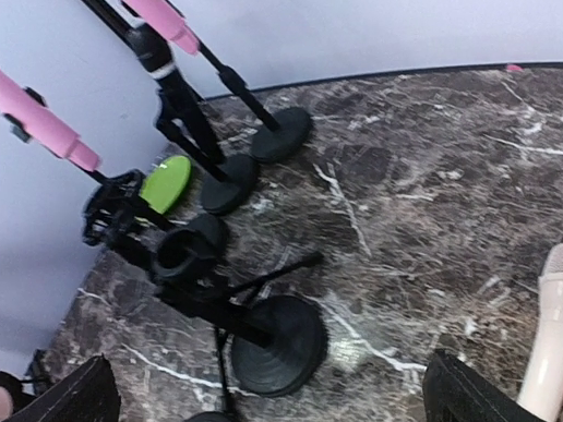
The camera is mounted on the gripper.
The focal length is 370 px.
**I need to know which is nearer the camera, the surface at column 40, row 342 or the surface at column 299, row 234.
1) the surface at column 299, row 234
2) the surface at column 40, row 342**
1)

**Is the surface at column 157, row 144 located more distant from the camera compared to the surface at column 498, row 311?
1) No
2) Yes**
2)

**I'm trying to tell which is farther from the camera, the surface at column 191, row 60 or the surface at column 229, row 390.
1) the surface at column 229, row 390
2) the surface at column 191, row 60**
2)

